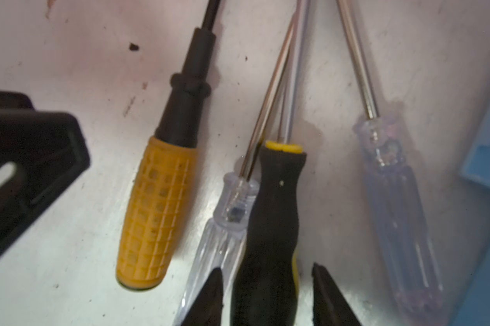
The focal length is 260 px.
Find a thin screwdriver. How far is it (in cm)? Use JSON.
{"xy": [391, 186], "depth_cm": 10.0}
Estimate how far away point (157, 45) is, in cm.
11.2
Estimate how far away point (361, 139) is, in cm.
10.1
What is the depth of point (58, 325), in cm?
13.1
